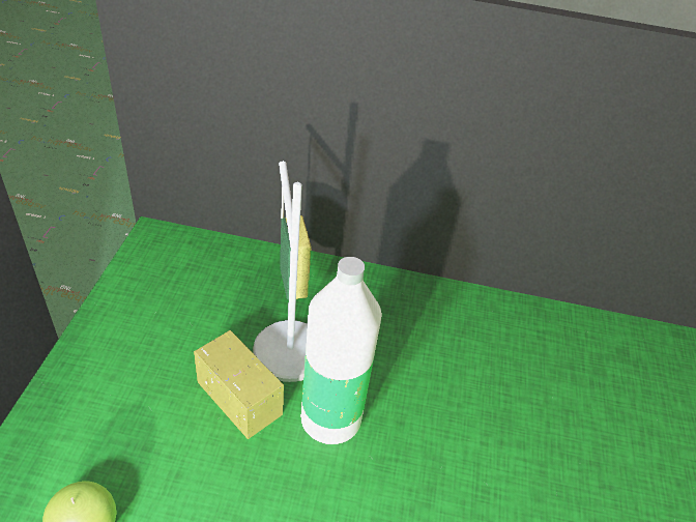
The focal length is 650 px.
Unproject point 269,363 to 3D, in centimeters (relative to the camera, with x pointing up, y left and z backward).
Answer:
(-15.5, 11.8, -98.8)

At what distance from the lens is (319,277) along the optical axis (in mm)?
1145

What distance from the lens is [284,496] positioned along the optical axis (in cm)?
85.6

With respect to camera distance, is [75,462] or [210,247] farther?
[210,247]

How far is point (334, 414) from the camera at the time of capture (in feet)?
2.833

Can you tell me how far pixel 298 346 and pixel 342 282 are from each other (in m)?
0.313

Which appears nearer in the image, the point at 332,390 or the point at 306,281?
the point at 332,390

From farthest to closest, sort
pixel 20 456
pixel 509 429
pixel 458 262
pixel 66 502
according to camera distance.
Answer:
pixel 458 262 > pixel 509 429 > pixel 20 456 > pixel 66 502

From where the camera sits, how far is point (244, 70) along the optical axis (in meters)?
0.965

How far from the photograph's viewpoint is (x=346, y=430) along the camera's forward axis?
89.9cm

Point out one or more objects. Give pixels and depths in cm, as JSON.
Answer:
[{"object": "box", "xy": [239, 383], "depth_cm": 88.4}, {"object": "bottle", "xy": [339, 354], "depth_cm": 77.3}, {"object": "sponge", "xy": [302, 259], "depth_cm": 94.8}]

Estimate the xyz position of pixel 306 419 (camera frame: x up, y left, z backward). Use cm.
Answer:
(-22.2, 5.8, -90.9)

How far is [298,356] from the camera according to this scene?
1.001m

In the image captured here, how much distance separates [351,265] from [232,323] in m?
0.387

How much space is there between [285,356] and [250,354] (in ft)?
0.299

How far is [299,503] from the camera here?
2.792ft

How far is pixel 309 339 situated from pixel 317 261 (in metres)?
0.388

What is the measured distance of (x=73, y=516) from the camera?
0.743 m
